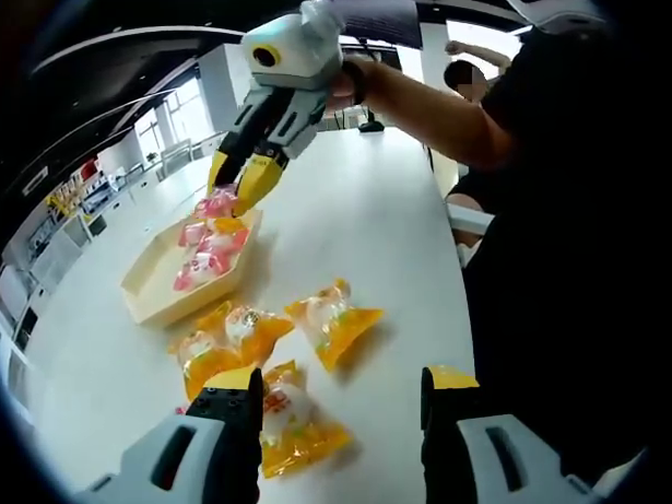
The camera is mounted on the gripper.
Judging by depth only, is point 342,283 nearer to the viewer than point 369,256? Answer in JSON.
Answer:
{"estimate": true}
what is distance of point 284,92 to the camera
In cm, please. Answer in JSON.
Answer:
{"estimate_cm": 18.1}
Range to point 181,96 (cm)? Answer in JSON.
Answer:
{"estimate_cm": 344.6}
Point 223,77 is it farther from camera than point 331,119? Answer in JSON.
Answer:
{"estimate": true}
